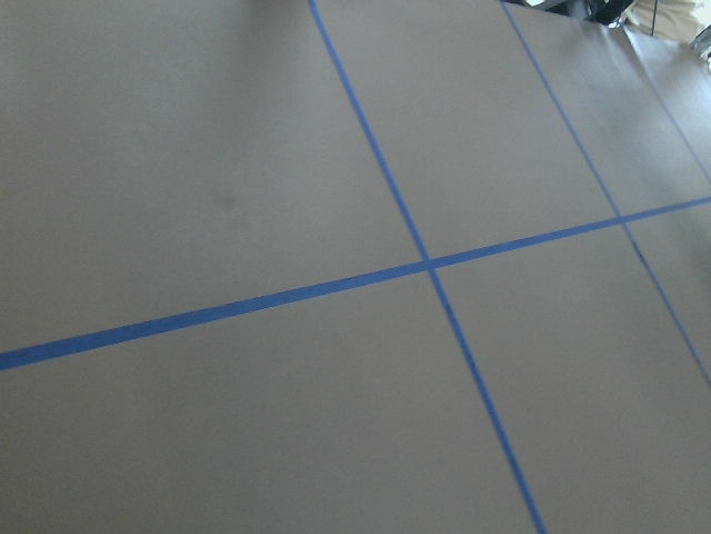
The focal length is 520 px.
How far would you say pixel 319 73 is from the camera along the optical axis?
0.574 metres

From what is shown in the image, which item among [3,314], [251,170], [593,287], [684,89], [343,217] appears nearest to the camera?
[3,314]

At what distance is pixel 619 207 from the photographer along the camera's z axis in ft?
2.563

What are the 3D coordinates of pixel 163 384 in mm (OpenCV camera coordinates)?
(-129, 77, 347)

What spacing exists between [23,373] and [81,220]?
0.111 metres

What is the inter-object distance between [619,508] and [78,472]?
0.529m

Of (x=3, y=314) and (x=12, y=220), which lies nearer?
(x=3, y=314)

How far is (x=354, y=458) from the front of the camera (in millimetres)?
404

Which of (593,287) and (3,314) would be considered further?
(593,287)

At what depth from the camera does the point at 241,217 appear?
437 mm

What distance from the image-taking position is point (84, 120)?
0.393 m

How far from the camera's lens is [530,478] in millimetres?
499

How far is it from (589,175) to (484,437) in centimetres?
46.6

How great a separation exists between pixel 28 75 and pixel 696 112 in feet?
3.466

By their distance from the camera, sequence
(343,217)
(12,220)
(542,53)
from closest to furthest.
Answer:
(12,220) < (343,217) < (542,53)

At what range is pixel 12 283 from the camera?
32.1cm

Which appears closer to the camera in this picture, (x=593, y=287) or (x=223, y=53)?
(x=223, y=53)

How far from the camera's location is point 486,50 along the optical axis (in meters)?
0.749

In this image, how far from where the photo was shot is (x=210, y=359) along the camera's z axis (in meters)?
0.372

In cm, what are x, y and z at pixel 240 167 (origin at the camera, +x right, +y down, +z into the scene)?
(-10.2, -9.0, 45.9)

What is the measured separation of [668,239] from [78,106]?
0.842 meters

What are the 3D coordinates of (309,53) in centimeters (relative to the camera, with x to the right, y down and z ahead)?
(-5.2, -24.1, 57.7)

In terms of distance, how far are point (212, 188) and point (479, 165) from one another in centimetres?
35.2
